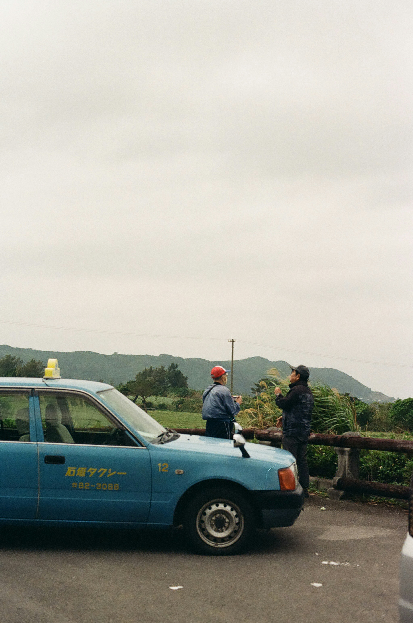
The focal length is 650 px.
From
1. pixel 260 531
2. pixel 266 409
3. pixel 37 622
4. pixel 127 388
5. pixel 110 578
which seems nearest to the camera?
pixel 37 622

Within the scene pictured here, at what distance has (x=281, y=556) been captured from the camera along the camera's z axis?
21.1 feet

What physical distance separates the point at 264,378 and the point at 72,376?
5.64 metres

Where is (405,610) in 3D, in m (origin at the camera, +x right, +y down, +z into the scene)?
(1.03, 1.56, 3.39)

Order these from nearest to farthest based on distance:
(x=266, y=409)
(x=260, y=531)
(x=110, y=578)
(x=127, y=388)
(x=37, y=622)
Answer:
1. (x=37, y=622)
2. (x=110, y=578)
3. (x=260, y=531)
4. (x=266, y=409)
5. (x=127, y=388)

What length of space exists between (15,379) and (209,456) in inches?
87.4

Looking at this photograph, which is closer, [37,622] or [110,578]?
[37,622]

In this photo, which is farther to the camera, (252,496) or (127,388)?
(127,388)

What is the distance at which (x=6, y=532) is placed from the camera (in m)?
7.18

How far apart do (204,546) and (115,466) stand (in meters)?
1.16

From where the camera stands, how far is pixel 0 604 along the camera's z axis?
4906 millimetres

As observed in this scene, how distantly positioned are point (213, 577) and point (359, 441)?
4.33m

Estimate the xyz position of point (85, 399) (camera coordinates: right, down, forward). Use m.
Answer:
(-1.23, 0.90, 6.62)

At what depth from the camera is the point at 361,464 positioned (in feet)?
34.0

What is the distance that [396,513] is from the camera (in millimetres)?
8648

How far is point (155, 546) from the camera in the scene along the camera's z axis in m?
6.73

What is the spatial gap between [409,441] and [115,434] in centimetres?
442

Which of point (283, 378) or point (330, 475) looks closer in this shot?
point (330, 475)

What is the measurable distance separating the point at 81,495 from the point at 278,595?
213cm

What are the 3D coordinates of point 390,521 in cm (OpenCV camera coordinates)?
(229, 262, 812)

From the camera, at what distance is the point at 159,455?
638 cm

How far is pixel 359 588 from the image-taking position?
5.44 metres

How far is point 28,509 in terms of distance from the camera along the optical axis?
6.30m
